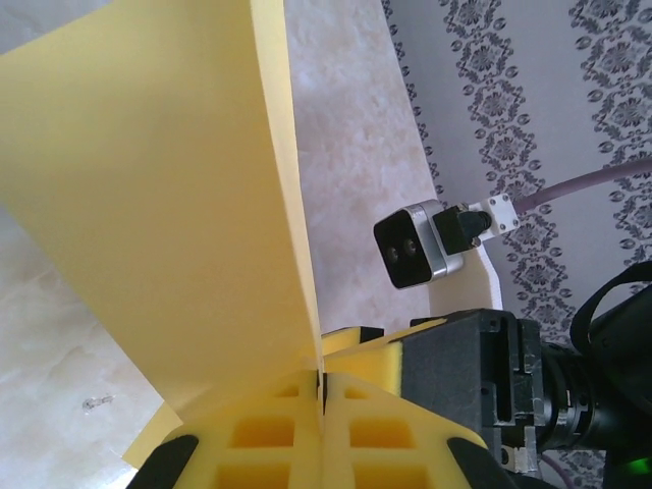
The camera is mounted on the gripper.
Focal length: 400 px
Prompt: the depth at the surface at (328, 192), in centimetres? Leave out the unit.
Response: 36.5

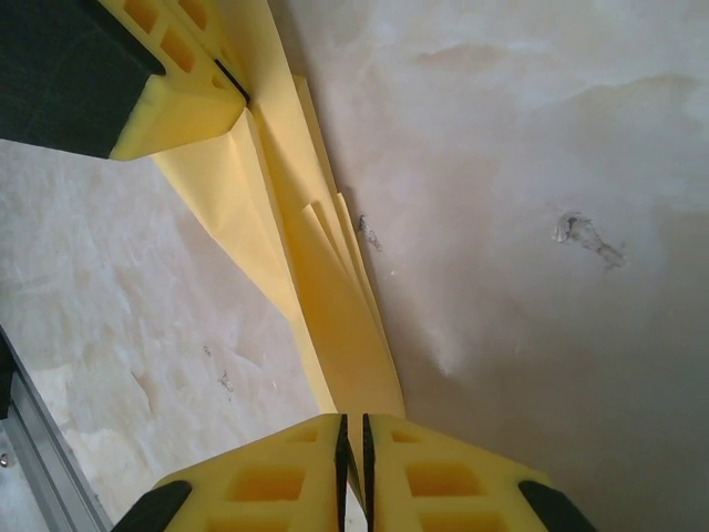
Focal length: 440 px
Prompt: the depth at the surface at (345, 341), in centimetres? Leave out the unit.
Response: 11.5

